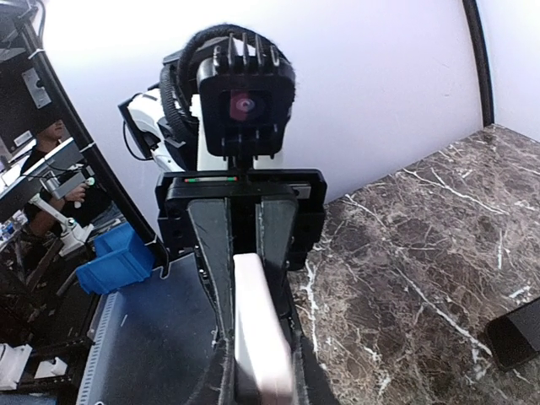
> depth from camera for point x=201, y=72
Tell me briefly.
Measured from the camera, point x=201, y=72 is 0.102 m away.
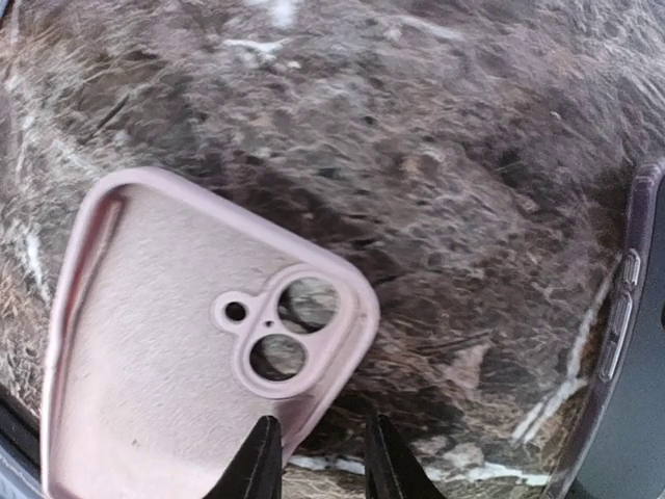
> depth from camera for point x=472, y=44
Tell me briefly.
Measured from the camera, point x=472, y=44 is 0.081 m away.
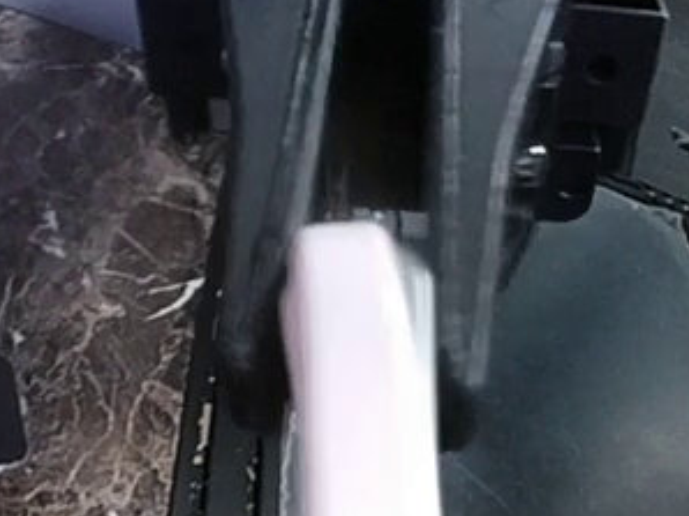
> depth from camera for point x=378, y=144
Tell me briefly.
Measured from the camera, point x=378, y=144 is 0.154 m away.
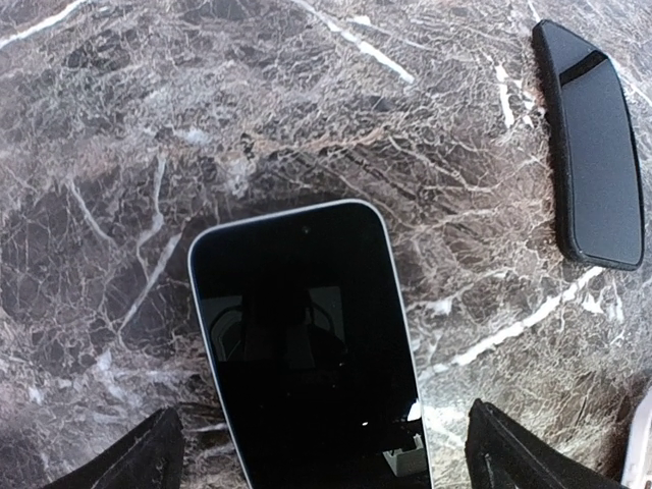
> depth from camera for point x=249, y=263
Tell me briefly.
Measured from the camera, point x=249, y=263 is 0.119 m away.
